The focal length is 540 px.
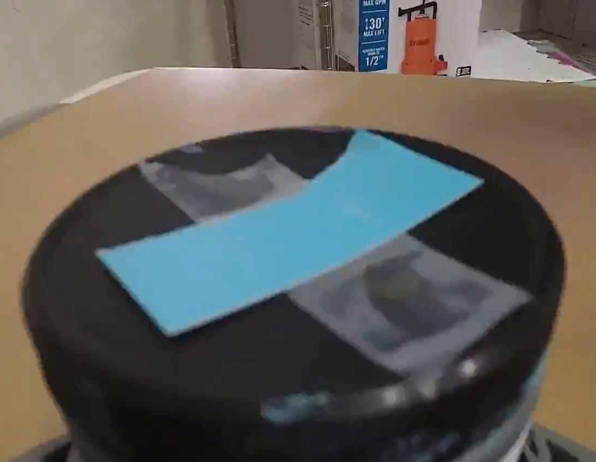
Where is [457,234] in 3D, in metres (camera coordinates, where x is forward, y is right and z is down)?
(0.068, 0.021, 0.000)

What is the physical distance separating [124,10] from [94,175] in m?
0.83

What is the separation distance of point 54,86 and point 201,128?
32.00 inches

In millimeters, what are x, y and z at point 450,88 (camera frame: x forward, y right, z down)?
(383, 109, -104)

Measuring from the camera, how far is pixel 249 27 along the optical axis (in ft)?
3.45

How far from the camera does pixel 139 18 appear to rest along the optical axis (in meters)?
1.01

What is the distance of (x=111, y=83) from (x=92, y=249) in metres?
0.42

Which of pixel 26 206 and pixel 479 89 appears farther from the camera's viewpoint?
pixel 479 89

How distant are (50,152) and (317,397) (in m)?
0.32

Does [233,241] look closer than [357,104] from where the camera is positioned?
Yes

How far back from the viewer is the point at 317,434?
47mm

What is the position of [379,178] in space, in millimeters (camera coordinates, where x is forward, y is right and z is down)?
(79, 12, -8)

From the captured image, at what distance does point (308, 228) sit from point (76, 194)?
0.23 m

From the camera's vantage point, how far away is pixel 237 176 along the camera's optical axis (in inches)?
3.21

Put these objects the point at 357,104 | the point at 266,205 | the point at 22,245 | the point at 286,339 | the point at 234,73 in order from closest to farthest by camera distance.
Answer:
1. the point at 286,339
2. the point at 266,205
3. the point at 22,245
4. the point at 357,104
5. the point at 234,73

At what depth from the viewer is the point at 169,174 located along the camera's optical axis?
0.274ft

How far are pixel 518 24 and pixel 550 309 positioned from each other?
150.7cm

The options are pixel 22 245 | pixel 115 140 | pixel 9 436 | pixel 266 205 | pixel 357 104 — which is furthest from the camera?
pixel 357 104

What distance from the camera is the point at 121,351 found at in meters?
0.05

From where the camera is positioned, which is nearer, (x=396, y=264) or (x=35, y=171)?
(x=396, y=264)

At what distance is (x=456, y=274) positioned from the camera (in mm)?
61

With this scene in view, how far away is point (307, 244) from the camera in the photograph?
2.62 inches

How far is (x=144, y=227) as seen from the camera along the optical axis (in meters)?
0.07
